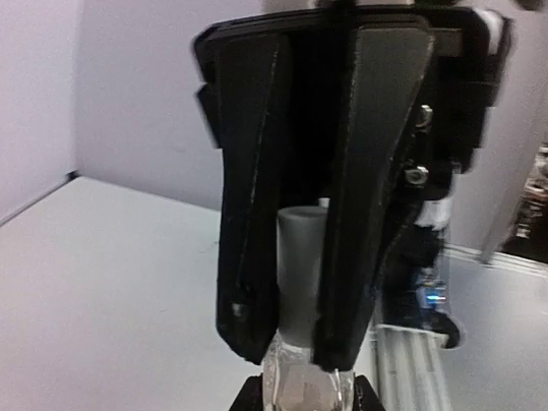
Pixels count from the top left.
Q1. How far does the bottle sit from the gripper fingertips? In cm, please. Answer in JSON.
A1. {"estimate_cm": 2.0}

